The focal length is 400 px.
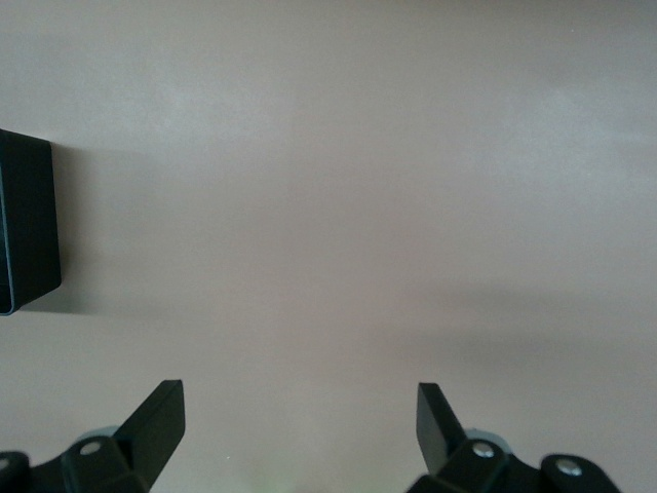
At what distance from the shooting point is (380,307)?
0.598 m

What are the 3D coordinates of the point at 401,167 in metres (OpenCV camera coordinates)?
(0.100, -0.113, 0.561)

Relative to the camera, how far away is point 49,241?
0.570m

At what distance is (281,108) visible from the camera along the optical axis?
1.808 ft

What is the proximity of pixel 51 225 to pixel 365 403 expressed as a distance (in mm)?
542

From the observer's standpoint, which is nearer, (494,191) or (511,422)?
(494,191)

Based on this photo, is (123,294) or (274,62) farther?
(123,294)

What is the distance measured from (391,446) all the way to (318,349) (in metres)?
0.202

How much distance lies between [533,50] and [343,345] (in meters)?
0.492

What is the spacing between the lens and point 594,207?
1.846 feet

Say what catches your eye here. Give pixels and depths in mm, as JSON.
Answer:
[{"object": "box", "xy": [26, 220], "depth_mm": 518}]

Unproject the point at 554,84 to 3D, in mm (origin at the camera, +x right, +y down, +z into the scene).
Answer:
(304, -222, 536)

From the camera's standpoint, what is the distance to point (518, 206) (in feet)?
1.856

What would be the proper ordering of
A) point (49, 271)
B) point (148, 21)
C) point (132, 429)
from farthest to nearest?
1. point (49, 271)
2. point (148, 21)
3. point (132, 429)

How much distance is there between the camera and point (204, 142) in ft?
1.844

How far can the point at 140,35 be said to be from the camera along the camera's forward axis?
539mm

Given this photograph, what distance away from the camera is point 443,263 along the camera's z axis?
583mm

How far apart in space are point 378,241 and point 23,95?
546 mm
